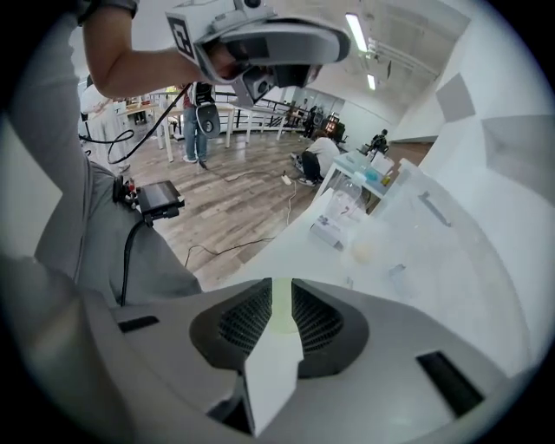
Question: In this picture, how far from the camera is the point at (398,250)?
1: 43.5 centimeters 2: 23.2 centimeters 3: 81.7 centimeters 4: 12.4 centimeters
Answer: 1

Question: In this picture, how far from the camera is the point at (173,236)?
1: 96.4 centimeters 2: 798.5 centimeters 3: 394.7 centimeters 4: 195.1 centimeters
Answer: 1

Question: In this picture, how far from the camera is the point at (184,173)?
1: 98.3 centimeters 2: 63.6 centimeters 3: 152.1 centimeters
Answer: 3

